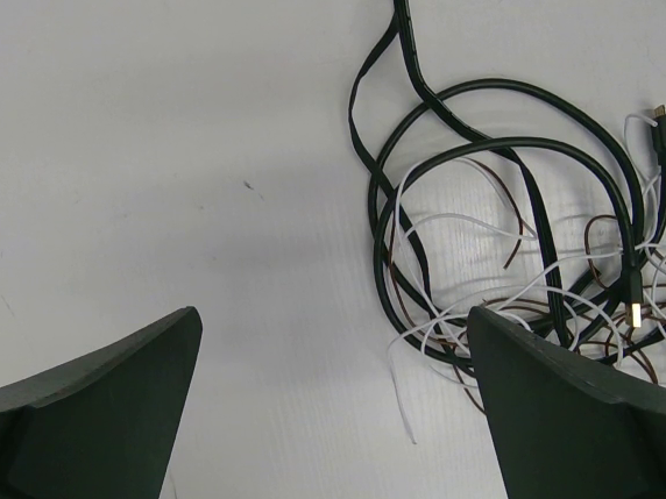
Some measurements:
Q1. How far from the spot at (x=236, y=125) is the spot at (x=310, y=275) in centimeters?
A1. 10.3 cm

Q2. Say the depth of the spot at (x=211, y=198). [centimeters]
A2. 28.7 cm

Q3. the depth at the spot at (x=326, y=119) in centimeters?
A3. 27.8 cm

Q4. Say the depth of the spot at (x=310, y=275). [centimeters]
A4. 28.3 cm

